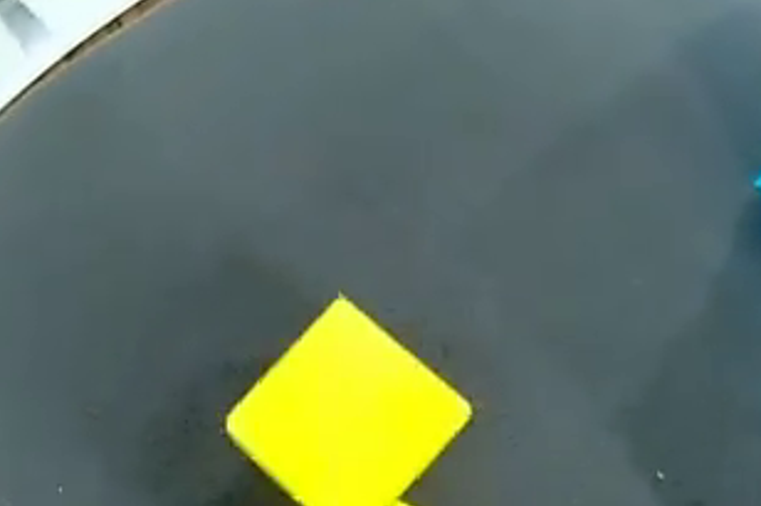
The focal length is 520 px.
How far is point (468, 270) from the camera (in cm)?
12.2
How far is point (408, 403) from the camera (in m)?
0.102
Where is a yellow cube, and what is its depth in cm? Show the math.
Position in the image: (347, 420)
Edges: (285, 487), (407, 351)
Size in the image = √((407 − 285)² + (487 − 351)²) = 183 px
Physical size ≈ 3.7 cm
Depth = focal length × physical size / size in the image = 520 × 3.7 / 183 = 10.5 cm
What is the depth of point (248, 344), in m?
0.122
